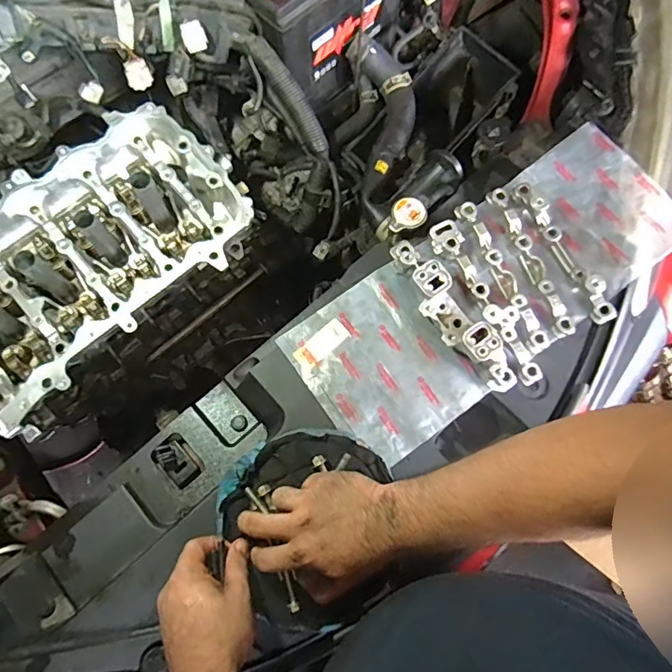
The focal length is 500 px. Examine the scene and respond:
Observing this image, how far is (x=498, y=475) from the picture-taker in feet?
1.236

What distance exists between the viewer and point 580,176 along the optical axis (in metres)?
0.613

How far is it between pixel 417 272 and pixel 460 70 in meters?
0.544

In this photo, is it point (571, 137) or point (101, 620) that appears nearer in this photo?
point (101, 620)

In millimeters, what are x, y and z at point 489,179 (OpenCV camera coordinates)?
(201, -206, 657)

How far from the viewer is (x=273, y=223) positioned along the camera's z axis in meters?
0.919

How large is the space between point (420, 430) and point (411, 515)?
0.138 metres

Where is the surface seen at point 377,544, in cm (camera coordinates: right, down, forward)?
(3.5, 17.7, 42.4)

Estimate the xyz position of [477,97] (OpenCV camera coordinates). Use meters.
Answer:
(0.245, -0.411, 0.862)

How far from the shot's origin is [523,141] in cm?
68.7

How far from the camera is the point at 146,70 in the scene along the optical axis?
62.7cm

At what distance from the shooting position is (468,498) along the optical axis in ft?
1.269

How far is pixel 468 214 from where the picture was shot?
0.585 m

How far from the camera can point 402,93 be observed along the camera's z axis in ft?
2.418

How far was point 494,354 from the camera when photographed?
1.725 ft

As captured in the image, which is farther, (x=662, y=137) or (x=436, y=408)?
(x=662, y=137)

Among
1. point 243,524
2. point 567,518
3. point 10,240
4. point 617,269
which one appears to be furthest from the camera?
point 10,240

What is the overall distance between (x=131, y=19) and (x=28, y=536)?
72.2cm

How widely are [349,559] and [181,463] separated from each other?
22.6 centimetres

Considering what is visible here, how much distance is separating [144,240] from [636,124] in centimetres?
64.4

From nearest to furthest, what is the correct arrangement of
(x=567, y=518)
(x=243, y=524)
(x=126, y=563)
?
(x=567, y=518), (x=243, y=524), (x=126, y=563)

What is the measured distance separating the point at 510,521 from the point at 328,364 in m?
0.248

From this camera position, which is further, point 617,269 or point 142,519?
point 617,269
